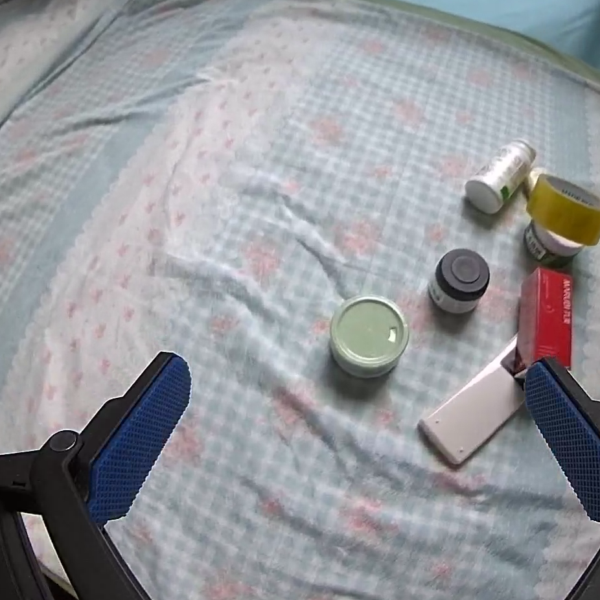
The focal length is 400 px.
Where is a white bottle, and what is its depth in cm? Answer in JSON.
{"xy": [500, 173], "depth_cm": 43.5}
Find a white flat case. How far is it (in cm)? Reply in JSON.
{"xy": [473, 415], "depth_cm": 33.5}
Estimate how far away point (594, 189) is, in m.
0.495
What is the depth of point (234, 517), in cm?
27.8
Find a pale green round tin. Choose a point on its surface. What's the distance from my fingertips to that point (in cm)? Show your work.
Where the fingertips would meet: at (359, 348), depth ≈ 13.1 cm
Pale green round tin: at (369, 335), depth ≈ 34.3 cm
Ahead = object depth − fingertip depth = 34.3 − 13.1 = 21.2 cm
Right of the fingertips ≈ 0.8 cm
Down from the fingertips ≈ 4.5 cm
Distance = √(ahead² + right² + down²) = √(21.2² + 0.8² + 4.5²) = 21.7 cm
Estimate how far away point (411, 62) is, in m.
0.584
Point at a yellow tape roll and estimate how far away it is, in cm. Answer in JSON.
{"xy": [568, 208], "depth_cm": 37.2}
